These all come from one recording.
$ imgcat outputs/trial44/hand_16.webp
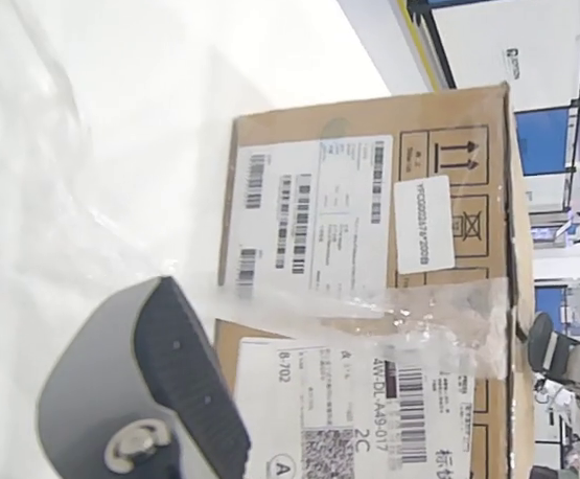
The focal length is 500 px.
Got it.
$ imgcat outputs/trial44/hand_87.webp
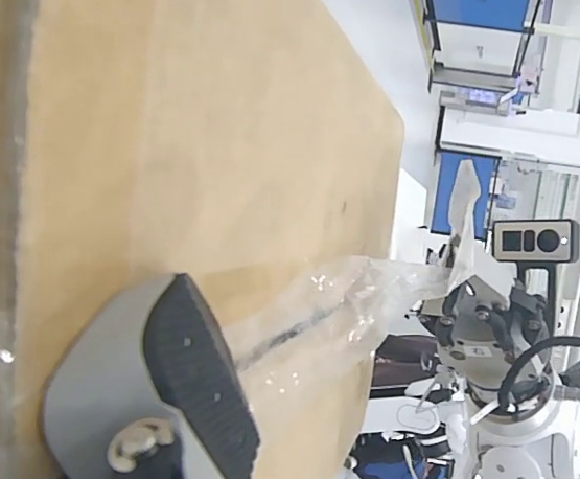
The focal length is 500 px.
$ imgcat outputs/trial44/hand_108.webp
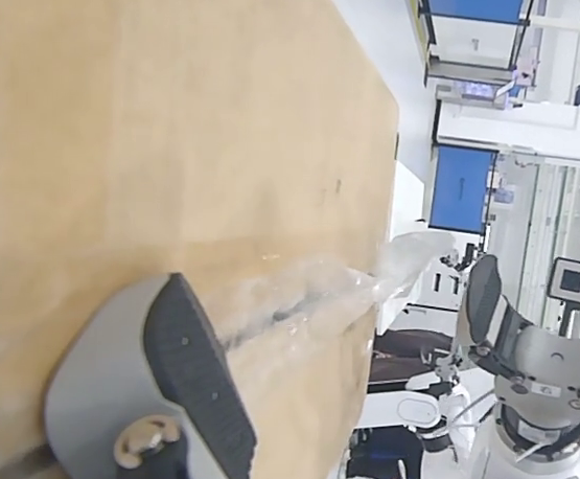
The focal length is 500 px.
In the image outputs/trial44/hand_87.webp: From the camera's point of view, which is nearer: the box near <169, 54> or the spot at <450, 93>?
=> The box near <169, 54>.
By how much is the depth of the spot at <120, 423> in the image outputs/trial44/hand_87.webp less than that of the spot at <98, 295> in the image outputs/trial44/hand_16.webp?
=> 144 mm.
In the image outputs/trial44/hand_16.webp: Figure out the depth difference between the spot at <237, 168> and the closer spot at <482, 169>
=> Roughly 69 mm.
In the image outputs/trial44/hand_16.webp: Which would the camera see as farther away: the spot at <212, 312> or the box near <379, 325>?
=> The spot at <212, 312>.
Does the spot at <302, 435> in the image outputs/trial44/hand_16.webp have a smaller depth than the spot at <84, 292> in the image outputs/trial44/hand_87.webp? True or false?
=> False.
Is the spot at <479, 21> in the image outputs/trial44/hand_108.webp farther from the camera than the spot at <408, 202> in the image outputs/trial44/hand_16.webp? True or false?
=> True.
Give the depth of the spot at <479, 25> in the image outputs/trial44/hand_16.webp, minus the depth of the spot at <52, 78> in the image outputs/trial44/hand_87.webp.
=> 3100 mm.
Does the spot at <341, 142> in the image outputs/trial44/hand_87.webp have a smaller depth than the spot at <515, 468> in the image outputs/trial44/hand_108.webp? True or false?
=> True.
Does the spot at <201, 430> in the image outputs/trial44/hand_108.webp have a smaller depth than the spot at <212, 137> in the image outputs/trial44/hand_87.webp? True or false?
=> True.
